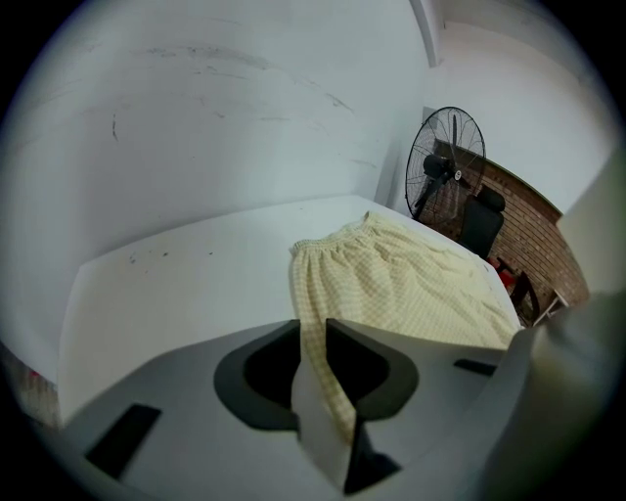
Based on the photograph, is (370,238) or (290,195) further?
(290,195)

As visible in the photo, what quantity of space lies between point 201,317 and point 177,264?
3.51 inches

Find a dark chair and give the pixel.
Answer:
(480, 220)

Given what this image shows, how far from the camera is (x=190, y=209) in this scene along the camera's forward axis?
8.14 inches

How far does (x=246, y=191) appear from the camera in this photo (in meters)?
0.272

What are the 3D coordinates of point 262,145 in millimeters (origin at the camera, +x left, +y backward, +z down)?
(98, -242, -206)

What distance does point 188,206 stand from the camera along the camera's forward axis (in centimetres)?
20.2

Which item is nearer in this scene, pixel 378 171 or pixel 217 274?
pixel 217 274

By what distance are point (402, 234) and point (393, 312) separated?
176 millimetres

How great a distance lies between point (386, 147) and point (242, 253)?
2.779ft

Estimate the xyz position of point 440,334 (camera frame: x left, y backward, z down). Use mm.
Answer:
(-141, -120, 92)

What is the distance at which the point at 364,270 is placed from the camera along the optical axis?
0.176 meters

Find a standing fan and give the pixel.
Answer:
[446,157]

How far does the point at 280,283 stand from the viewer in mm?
162

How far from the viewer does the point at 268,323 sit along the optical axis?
12.4 cm

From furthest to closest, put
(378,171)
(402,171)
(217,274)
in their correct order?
1. (402,171)
2. (378,171)
3. (217,274)

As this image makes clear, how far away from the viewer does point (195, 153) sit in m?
0.167

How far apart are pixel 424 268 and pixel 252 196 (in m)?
0.342

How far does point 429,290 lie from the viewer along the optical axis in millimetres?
169
